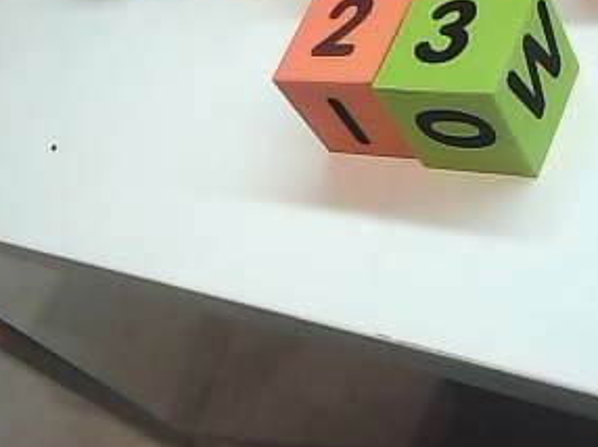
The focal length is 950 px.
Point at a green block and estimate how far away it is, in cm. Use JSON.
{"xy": [475, 80], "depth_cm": 32.1}
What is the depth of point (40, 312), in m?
1.616
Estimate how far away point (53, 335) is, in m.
1.567
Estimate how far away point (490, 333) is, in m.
0.325
